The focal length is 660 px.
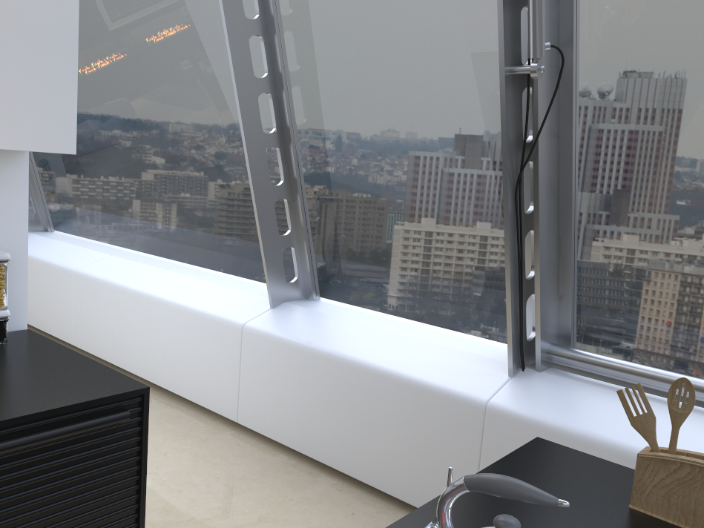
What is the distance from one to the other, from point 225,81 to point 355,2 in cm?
112

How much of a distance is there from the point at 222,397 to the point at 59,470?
2.07 metres

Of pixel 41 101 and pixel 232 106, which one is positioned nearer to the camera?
pixel 41 101

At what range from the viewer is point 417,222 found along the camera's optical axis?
130 inches

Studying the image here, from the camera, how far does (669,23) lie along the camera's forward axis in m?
2.28

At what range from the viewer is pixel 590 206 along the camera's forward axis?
2692 millimetres

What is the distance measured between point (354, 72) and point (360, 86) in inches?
2.9

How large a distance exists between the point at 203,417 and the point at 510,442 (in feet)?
6.61

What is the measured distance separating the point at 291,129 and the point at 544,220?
160cm

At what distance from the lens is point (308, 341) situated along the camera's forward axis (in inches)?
134

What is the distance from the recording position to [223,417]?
397cm

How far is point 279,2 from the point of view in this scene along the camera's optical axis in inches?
134

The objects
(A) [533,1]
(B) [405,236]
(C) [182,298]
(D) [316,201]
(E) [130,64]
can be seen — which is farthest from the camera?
(E) [130,64]

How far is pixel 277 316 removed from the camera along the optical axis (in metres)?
3.73

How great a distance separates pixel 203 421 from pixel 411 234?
169 centimetres

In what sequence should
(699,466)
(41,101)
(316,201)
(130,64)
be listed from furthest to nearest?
(130,64) > (316,201) > (41,101) > (699,466)

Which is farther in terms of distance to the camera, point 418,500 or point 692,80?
point 418,500

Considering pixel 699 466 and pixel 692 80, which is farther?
pixel 692 80

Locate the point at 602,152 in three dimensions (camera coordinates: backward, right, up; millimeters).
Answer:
(-2586, 984, 438)

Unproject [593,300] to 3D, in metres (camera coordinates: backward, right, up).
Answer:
(-2.83, 1.03, -0.16)

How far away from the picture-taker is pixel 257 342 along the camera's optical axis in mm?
3617

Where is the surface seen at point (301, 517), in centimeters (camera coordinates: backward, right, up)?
(-291, -22, -112)

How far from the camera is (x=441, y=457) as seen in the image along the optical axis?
287 cm
